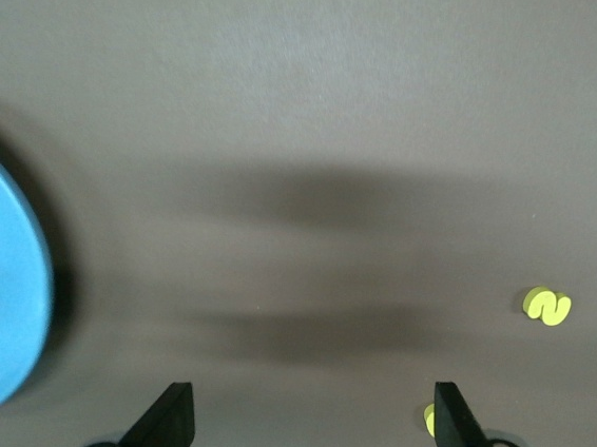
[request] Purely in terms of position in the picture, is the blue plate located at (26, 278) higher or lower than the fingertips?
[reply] higher
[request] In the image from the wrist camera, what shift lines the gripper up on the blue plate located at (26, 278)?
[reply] left 157 millimeters, up 35 millimeters
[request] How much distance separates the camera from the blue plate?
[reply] 216 millimeters
